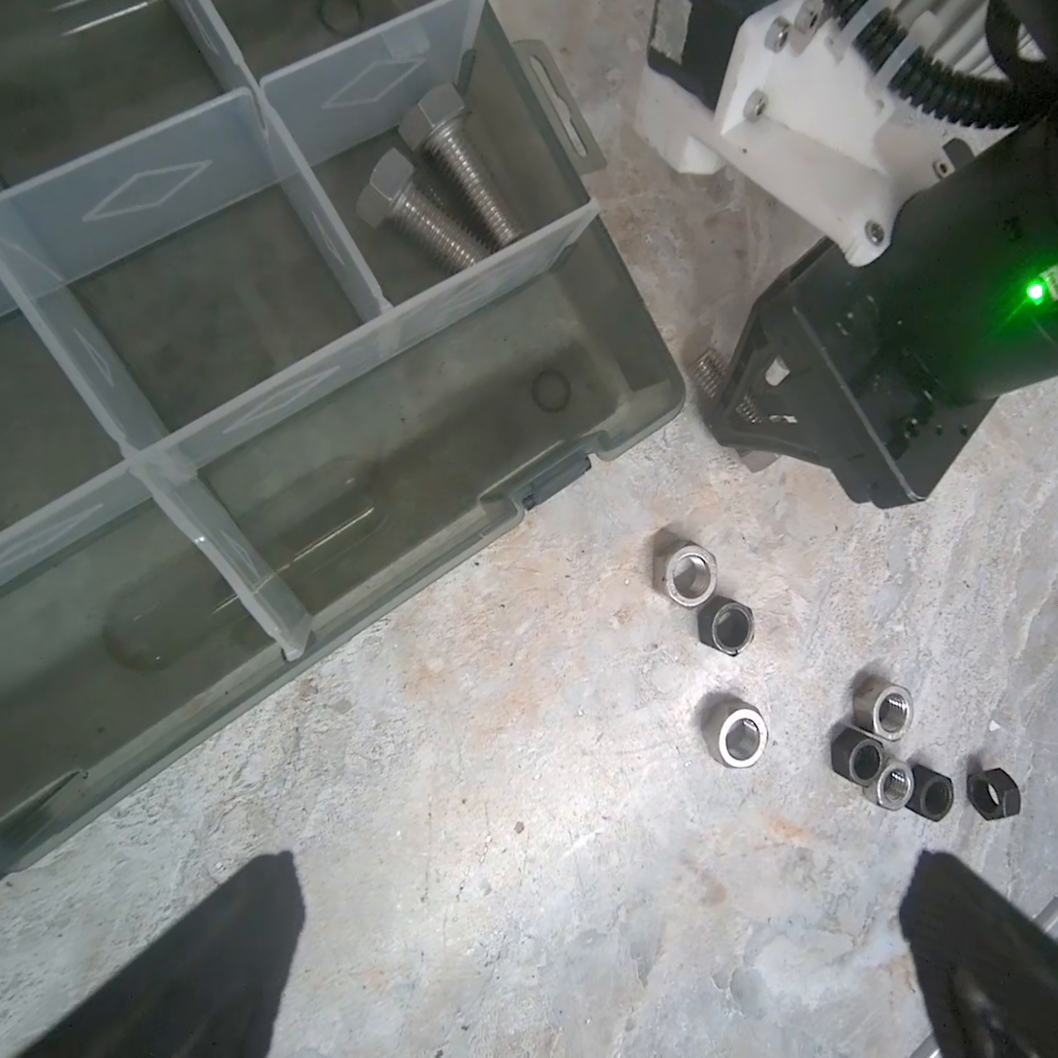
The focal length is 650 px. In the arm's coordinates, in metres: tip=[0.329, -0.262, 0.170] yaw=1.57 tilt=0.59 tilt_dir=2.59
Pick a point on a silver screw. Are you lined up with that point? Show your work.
Silver screw: pixel (432, 126)
Where the gripper would land: (456, 668)
Gap right in the image ≈ -0.012 m
Gap up in the image ≈ 0.175 m
Image right, in the arm's axes = (cos(yaw), sin(yaw)) = (cos(1.57), sin(1.57)) = (0.001, 1.000)
Image up, in the arm's axes = (-sin(yaw), cos(yaw)) = (-1.000, 0.001)
Move = gap right × image right + gap up × image up = -0.012 × (0.001, 1.000) + 0.175 × (-1.000, 0.001) = (-0.175, -0.012) m
Target = tip + move = (0.329, -0.262) + (-0.175, -0.012) = (0.154, -0.274) m
Distance to move = √((-0.175)² + (-0.012)²) = 0.175 m
Lined up (within 0.02 m)? 0.175 ≥ 0.02, so no
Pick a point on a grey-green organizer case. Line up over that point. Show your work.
Grey-green organizer case: pixel (114, 417)
Where the gripper would land: (456, 668)
Gap right in the image ≈ -0.092 m
Gap up in the image ≈ 0.076 m
Image right, in the arm's axes = (cos(yaw), sin(yaw)) = (cos(1.57), sin(1.57)) = (0.001, 1.000)
Image up, in the arm's axes = (-sin(yaw), cos(yaw)) = (-1.000, 0.001)
Move = gap right × image right + gap up × image up = -0.092 × (0.001, 1.000) + 0.076 × (-1.000, 0.001) = (-0.076, -0.092) m
Target = tip + move = (0.329, -0.262) + (-0.076, -0.092) = (0.253, -0.354) m
Distance to move = √((-0.076)² + (-0.092)²) = 0.119 m
Already lined up (within 0.02 m)? 0.119 ≥ 0.02, so no
